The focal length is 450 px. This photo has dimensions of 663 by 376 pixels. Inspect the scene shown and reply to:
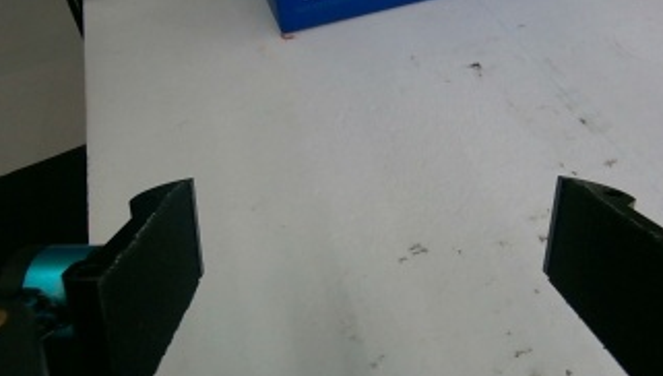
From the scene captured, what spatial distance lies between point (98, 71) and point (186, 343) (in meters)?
0.216

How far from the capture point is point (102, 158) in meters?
0.273

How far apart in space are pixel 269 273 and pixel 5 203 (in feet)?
0.954

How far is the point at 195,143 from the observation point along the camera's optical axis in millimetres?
276

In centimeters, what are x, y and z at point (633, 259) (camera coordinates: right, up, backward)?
(5.1, -1.2, -7.6)

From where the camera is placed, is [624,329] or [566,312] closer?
[624,329]

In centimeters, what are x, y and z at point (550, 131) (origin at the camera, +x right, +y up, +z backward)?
(13.2, 3.4, -27.0)

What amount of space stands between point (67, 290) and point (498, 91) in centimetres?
28.0

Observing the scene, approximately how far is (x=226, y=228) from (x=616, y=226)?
195 millimetres

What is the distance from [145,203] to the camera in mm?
87

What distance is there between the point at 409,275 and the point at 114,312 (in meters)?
0.174

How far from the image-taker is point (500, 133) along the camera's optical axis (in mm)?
271

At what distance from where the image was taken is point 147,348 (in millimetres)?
77

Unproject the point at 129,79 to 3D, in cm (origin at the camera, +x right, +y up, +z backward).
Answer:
(-14.2, 7.6, -31.1)

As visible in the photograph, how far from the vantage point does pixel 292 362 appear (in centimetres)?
20.4

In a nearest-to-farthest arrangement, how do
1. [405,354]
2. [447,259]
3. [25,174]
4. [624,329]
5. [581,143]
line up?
[624,329]
[405,354]
[447,259]
[581,143]
[25,174]

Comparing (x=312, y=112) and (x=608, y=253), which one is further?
(x=312, y=112)

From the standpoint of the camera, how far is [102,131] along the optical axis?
0.285 m

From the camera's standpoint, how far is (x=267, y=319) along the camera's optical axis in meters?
0.215

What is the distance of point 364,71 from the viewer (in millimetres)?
305

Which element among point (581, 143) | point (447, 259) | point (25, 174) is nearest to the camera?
point (447, 259)

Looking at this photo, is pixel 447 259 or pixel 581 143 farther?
pixel 581 143

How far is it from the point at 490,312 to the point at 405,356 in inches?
1.79
